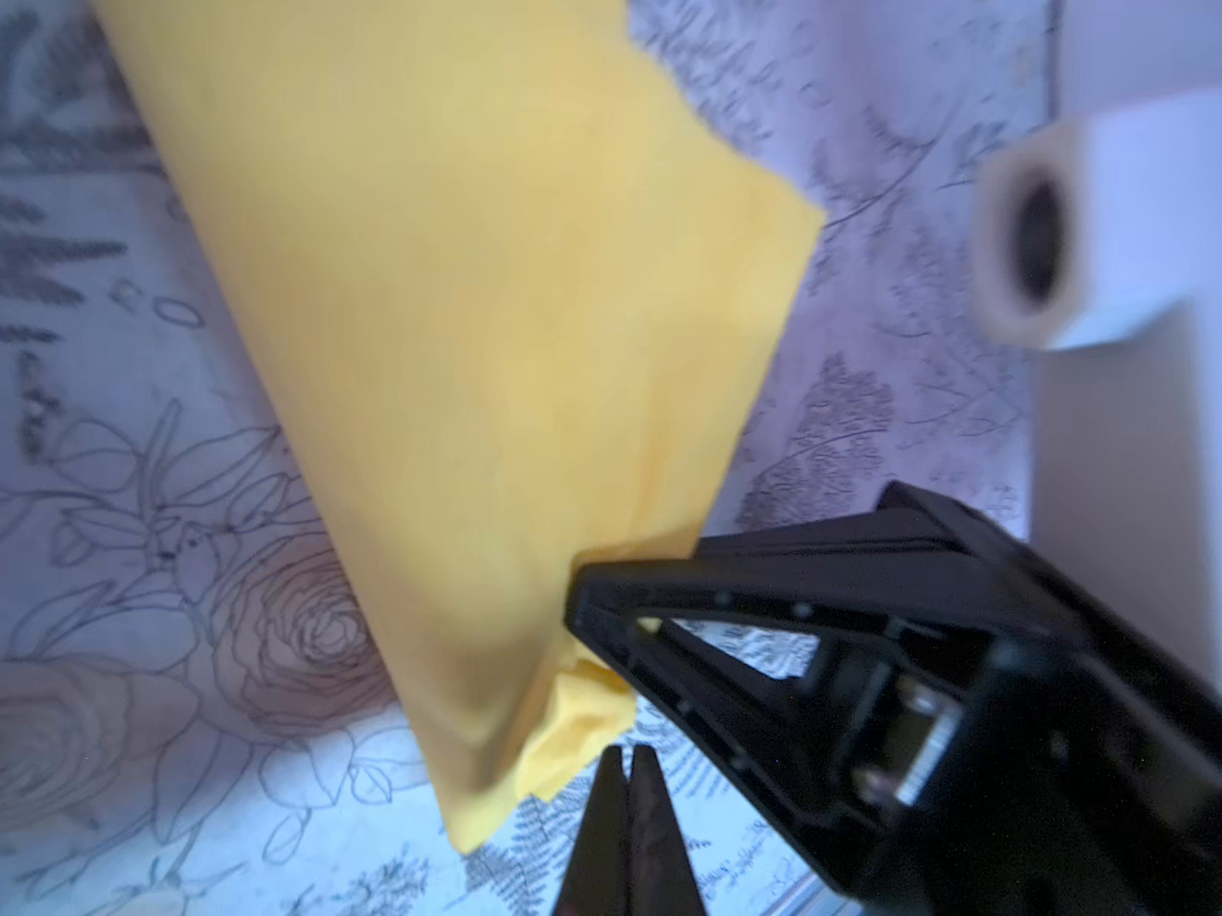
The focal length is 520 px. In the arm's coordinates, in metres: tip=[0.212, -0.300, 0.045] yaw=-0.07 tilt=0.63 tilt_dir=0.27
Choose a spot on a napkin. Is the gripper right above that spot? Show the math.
Napkin: pixel (471, 311)
Going straight down, the gripper lands at: (558, 695)
Gap right in the image ≈ -0.014 m
Gap up in the image ≈ 0.075 m
Image right, in the arm's axes = (cos(yaw), sin(yaw)) = (cos(-0.07), sin(-0.07)) = (0.998, -0.070)
Image up, in the arm's axes = (-sin(yaw), cos(yaw)) = (0.070, 0.998)
Move = gap right × image right + gap up × image up = -0.014 × (0.998, -0.070) + 0.075 × (0.070, 0.998) = (-0.009, 0.076) m
New position = tip + move = (0.212, -0.300) + (-0.009, 0.076) = (0.203, -0.224) m
Distance to move = √((-0.009)² + 0.076²) = 0.077 m
Lined up (within 0.02 m)? 0.077 ≥ 0.02, so no
